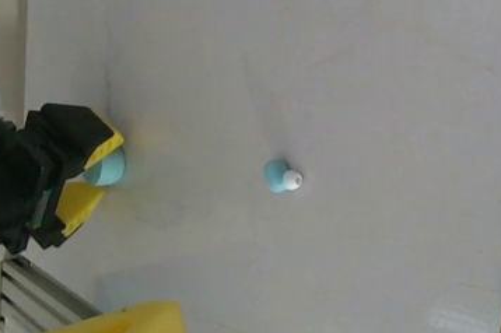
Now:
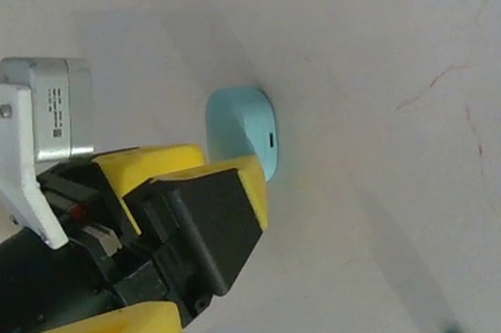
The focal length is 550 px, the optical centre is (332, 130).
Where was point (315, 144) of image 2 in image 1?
[465, 158]
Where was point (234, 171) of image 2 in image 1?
moved
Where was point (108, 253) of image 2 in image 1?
moved
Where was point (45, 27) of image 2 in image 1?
out of view
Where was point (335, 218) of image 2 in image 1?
[461, 237]
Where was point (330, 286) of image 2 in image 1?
[427, 299]
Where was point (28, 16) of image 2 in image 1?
out of view
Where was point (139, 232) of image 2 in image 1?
moved
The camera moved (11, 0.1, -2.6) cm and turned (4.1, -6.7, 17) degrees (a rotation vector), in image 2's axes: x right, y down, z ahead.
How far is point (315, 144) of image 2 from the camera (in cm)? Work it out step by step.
In image 1: (465, 158)
Lens distortion: small
Without the rotation = (465, 158) rotated by (-4.1, 6.7, -17) degrees = (544, 147)
Shift in x = 544 - 315 = 229 px
Pixels from centre = 544 - 332 = 212 px
Depth = (focal length × move right - pixels from centre × move ahead) / shift = (550 × 11 - 212 × (-2.6)) / 229 = (6050 - (-551.2)) / 229 = 6601.2 / 229 = 28.8 cm
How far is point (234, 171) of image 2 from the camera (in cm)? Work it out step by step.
In image 1: it moved, so can't triangulate
Depth ≈ 26.0 cm
